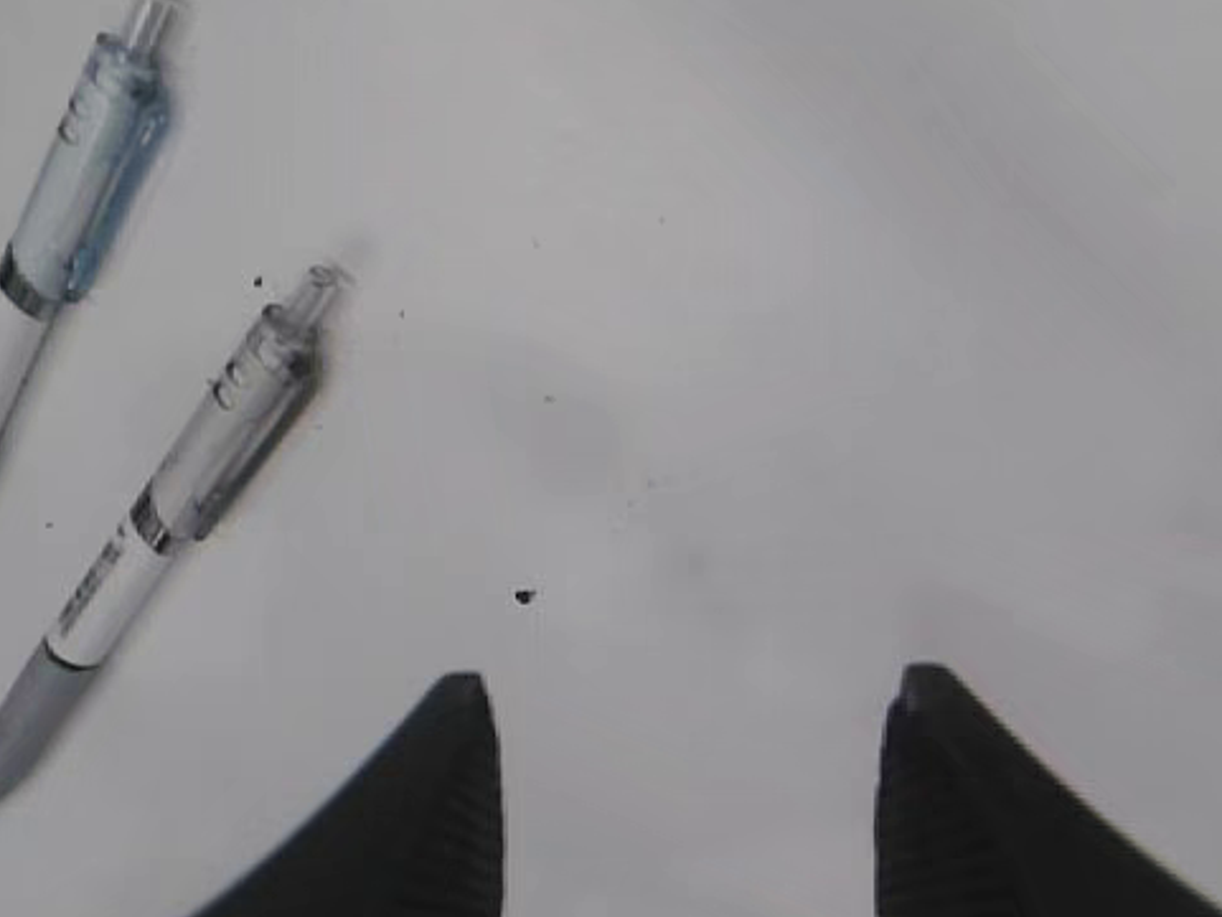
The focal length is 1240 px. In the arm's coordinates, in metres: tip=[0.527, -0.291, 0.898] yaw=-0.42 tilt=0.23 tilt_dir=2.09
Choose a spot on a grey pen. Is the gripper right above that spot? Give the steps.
Grey pen: pixel (262, 389)
Spot straight below the gripper: (780, 412)
Gap right in the image ≈ -0.094 m
Gap up in the image ≈ 0.003 m
Image right, in the arm's axes = (cos(yaw), sin(yaw)) = (cos(-0.42), sin(-0.42)) = (0.913, -0.408)
Image up, in the arm's axes = (-sin(yaw), cos(yaw)) = (0.408, 0.913)
Move = gap right × image right + gap up × image up = -0.094 × (0.913, -0.408) + 0.003 × (0.408, 0.913) = (-0.085, 0.041) m
Target = tip + move = (0.527, -0.291) + (-0.085, 0.041) = (0.442, -0.250) m
Length of the move = √((-0.085)² + 0.041²) = 0.094 m
Lined up (within 0.02 m)? 0.094 ≥ 0.02, so no
